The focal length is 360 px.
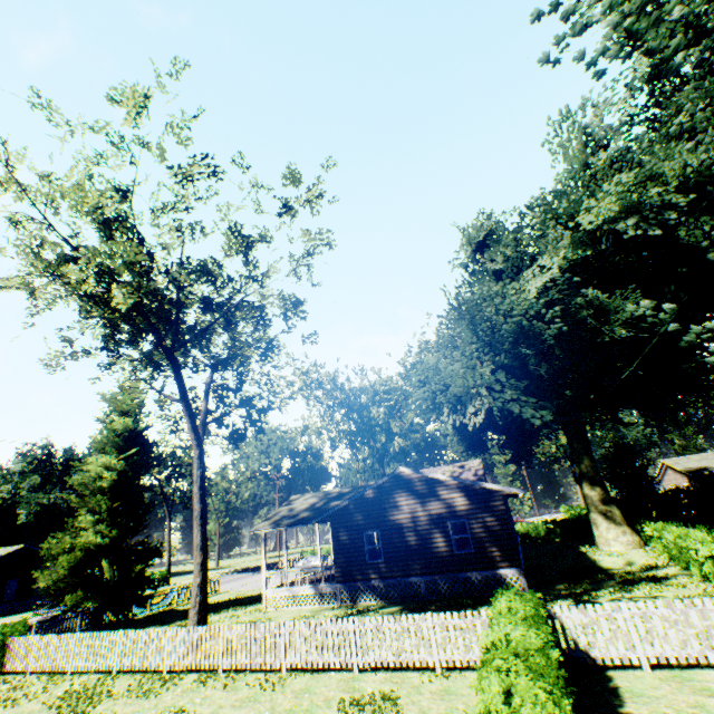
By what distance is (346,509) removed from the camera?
21.9m

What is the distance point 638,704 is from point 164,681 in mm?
13540

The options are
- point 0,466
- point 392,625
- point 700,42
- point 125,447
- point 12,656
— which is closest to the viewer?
point 700,42

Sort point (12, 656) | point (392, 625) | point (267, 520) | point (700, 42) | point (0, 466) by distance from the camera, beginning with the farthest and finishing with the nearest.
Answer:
point (0, 466)
point (267, 520)
point (12, 656)
point (392, 625)
point (700, 42)

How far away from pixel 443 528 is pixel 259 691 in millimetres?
11916

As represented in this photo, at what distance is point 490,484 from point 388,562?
7181 millimetres

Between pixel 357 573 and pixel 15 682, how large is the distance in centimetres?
1508

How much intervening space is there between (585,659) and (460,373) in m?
17.7

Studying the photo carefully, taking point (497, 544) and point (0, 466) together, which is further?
point (0, 466)

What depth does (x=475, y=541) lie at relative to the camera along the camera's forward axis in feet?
61.6

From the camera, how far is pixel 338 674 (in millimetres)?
10773

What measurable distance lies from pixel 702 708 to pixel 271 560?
68.1 metres

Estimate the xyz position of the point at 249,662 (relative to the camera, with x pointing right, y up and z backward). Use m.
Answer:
(-3.59, -10.18, -11.91)

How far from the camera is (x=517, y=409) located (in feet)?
73.8

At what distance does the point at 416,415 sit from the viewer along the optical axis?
41969mm

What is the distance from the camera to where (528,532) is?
38.3 m

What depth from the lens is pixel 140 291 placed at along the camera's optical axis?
47.5 ft

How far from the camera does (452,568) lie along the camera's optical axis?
18.7m

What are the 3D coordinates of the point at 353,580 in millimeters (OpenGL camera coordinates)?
(-223, -12747, -20344)

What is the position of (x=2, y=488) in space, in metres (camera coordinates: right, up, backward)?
(-54.54, -20.18, -54.97)

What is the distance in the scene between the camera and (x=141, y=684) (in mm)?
12094

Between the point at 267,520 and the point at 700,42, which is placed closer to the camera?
the point at 700,42

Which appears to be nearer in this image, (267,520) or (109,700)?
(109,700)
